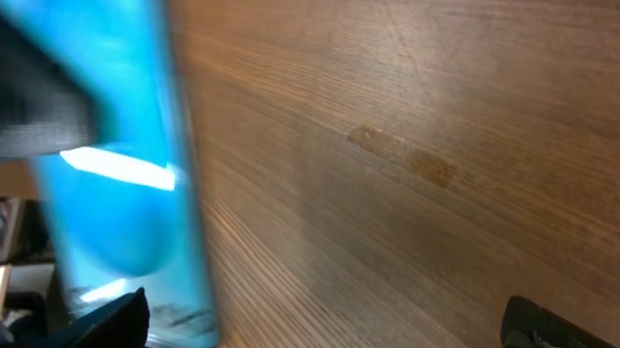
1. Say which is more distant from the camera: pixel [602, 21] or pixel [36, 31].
Pixel [602, 21].
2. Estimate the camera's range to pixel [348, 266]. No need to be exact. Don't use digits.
Twenty-seven centimetres.
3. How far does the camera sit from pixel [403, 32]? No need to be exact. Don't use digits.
Twenty-six centimetres.
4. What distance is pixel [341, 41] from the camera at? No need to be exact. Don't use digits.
Thirty centimetres.
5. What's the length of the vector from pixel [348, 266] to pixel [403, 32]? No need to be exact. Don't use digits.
Seventeen centimetres.
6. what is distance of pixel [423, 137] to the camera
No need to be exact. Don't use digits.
Twenty-four centimetres.
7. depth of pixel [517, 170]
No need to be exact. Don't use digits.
Twenty centimetres.
